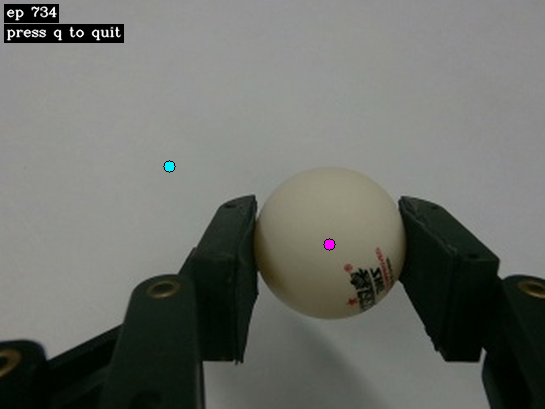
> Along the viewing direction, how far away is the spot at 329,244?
8 cm.
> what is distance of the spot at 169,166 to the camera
18 cm.
